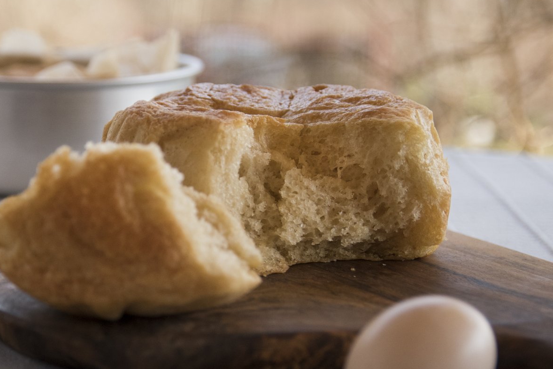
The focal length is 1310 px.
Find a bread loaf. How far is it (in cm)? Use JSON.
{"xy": [305, 168], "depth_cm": 61.0}
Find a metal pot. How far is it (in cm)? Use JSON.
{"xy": [9, 121], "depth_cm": 80.2}
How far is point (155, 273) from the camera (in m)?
0.494
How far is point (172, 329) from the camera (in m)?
0.505
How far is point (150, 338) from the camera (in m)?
0.498
